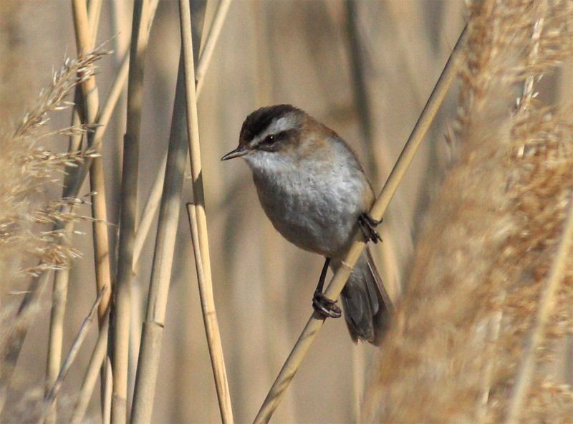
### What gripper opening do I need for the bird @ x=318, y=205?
approximately 0.046 metres

